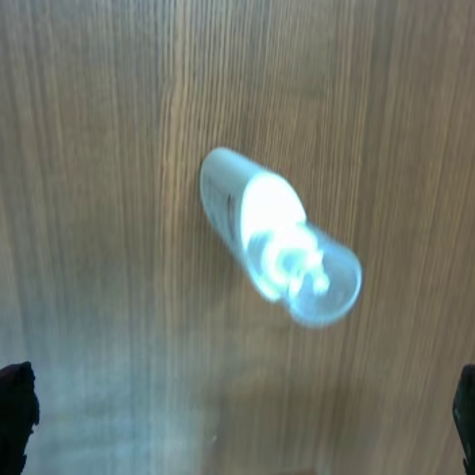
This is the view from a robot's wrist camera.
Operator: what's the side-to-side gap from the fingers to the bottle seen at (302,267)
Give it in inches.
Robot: Right 0.8 inches
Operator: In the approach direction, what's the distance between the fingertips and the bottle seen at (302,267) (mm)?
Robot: 71 millimeters
